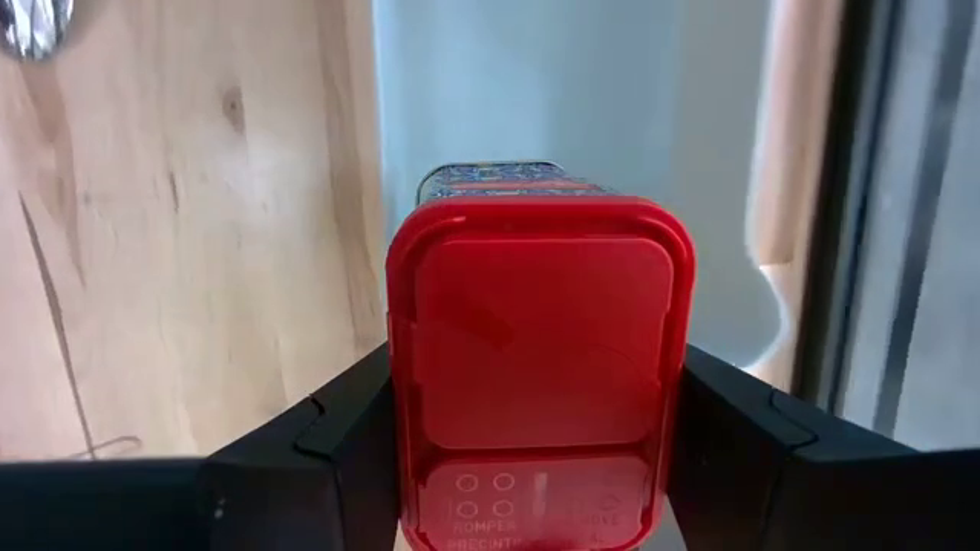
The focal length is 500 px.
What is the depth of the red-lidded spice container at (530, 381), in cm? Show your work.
Physical size ≈ 4.5 cm
Edges: (391, 358), (682, 358)
Size in the image = 682 - 391 = 291 px
Distance from the camera = focal length · physical size / size in the image = 500 · 4.5 / 291 = 7.7 cm
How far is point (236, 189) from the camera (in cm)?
20.9
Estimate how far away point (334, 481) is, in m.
0.060
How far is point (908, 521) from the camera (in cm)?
4.4
